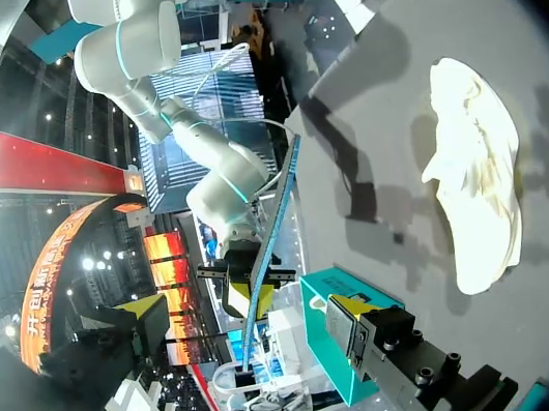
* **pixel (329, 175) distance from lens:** 27 in.
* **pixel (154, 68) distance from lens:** 11 in.
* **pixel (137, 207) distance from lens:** 238 in.
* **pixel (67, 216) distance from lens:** 137 in.
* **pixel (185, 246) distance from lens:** 257 in.
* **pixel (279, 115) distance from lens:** 121 in.
